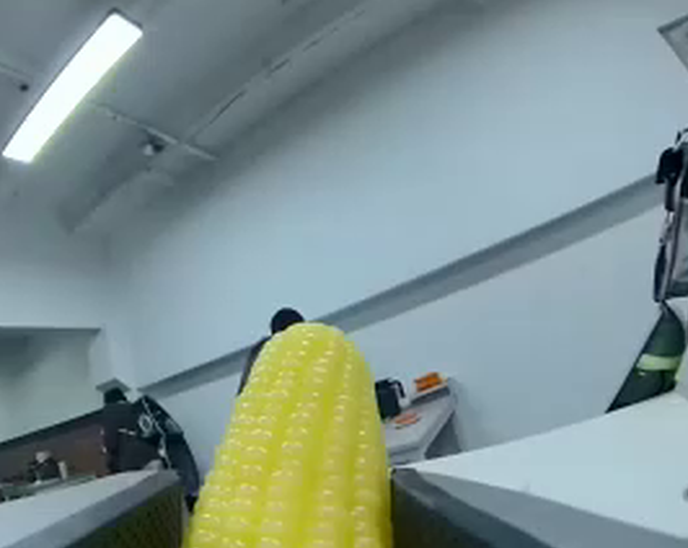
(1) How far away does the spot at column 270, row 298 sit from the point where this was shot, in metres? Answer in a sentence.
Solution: The spot at column 270, row 298 appears at a camera distance of 2.76 metres.
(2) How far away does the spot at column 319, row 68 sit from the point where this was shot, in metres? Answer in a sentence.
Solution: The spot at column 319, row 68 appears at a camera distance of 2.68 metres.
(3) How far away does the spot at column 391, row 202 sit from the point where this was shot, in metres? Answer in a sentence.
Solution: The spot at column 391, row 202 appears at a camera distance of 2.48 metres.
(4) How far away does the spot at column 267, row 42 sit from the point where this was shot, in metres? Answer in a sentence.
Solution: The spot at column 267, row 42 appears at a camera distance of 2.42 metres.
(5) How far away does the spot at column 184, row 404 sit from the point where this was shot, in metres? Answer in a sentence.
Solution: The spot at column 184, row 404 appears at a camera distance of 3.10 metres.
